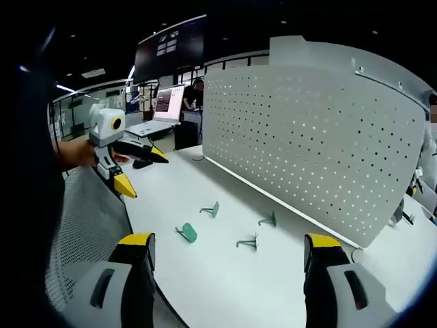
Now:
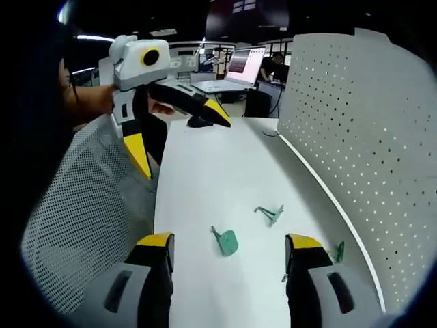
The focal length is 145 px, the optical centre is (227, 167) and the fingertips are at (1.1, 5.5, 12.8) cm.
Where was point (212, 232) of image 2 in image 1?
[176, 232]
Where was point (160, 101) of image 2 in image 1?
[119, 153]
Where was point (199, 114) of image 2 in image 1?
[147, 157]
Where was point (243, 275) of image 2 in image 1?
[208, 252]
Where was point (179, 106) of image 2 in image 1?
[134, 154]
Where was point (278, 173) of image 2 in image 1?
[209, 184]
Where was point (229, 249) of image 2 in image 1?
[191, 237]
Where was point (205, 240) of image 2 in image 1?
[174, 237]
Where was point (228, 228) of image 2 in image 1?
[185, 222]
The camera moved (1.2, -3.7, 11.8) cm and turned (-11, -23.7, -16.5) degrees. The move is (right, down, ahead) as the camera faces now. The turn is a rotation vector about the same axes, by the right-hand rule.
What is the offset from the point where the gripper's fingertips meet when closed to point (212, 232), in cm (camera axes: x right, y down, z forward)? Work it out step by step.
In image 1: (176, 232)
Lens distortion: noticeable, but triangulation still works here
Corrected for the turn = (176, 232) rotated by (11, 23.7, 16.5) degrees = (228, 191)
Shift in y = 191 - 232 = -41 px
Pixels from centre = 191 - 167 = 24 px
Depth = (focal length * move down - pixels from centre * move ahead) / shift = (145 * (-3.7) - 24 * 11.8) / (-41) = (-536.5 - 283.2) / (-41) = -819.7 / (-41) = 20.0 cm
Right of the camera ≈ -2.3 cm
Down from the camera ≈ 9.7 cm
From the fingertips = (right, down, depth) - fingertips = (-2.3, 9.7, 20.0) - (1.1, 5.5, 12.8) = (-3.4, 4.2, 7.2) cm
Would closing now pinch that exact spot? no
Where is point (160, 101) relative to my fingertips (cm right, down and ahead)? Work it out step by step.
In image 1: (119, 153)
Lens distortion: too large to triangulate
Depth by eye ≈ 19.8 cm
Right of the camera ≈ -10.8 cm
Down from the camera ≈ -10.7 cm
From the fingertips = (right, down, depth) - fingertips = (-10.8, -10.7, 19.8) - (1.1, 5.5, 12.8) = (-11.9, -16.2, 7.0) cm
Would closing now pinch that exact spot? no
